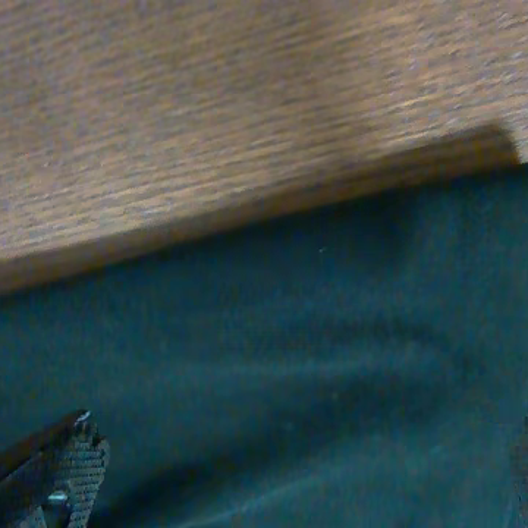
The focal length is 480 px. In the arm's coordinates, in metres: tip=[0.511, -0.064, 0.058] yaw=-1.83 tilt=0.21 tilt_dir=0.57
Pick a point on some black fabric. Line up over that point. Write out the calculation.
Black fabric: pixel (297, 360)
Where the gripper would land: (335, 320)
Offset right in the picture: about -0.013 m
Offset up in the picture: about -0.016 m
Picture right, in the arm's axes = (cos(yaw), sin(yaw)) = (cos(-1.83), sin(-1.83)) = (-0.256, -0.967)
Picture up, in the arm's axes = (-sin(yaw), cos(yaw)) = (0.967, -0.256)
Move = offset right * picture right + offset up * picture up = -0.013 * (-0.256, -0.967) + (-0.016) * (0.967, -0.256) = (-0.012, 0.017) m
New position = tip + move = (0.511, -0.064) + (-0.012, 0.017) = (0.499, -0.047) m
Distance to move = sqrt((-0.012)^2 + 0.017^2) = 0.021 m
Already lined up (within 0.02 m)? 0.021 >= 0.02, so no
